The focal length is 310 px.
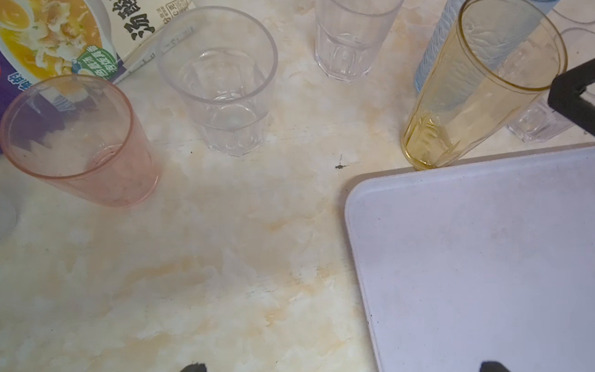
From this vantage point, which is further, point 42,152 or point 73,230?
point 73,230

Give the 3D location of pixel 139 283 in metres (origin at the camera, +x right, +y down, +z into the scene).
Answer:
(-0.123, 0.073, 0.262)

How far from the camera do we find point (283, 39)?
369mm

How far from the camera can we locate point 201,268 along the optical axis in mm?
268

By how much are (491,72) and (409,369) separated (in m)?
0.222

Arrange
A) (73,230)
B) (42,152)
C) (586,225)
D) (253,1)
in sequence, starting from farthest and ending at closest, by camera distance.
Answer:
(253,1) → (586,225) → (73,230) → (42,152)

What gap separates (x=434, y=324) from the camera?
10.00 inches

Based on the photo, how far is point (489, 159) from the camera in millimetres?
326

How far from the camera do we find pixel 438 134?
0.847 feet

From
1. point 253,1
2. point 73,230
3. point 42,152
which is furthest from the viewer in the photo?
point 253,1

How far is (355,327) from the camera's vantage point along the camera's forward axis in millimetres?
253

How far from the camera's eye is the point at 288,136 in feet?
1.053

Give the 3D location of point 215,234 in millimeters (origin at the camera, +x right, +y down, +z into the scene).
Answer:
(-69, 40, 280)

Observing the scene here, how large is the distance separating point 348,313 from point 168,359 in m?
0.143

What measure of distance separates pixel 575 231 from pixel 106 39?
50.6cm

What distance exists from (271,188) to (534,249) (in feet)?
0.900

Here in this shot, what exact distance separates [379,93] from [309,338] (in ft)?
0.830

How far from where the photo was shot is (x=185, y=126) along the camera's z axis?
318 mm

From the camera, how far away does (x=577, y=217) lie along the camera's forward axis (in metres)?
0.300

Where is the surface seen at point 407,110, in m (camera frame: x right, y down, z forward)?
(0.127, -0.080, 0.343)

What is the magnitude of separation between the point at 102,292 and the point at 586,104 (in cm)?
33.7

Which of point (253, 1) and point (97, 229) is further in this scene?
point (253, 1)

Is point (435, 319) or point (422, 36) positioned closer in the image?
point (435, 319)
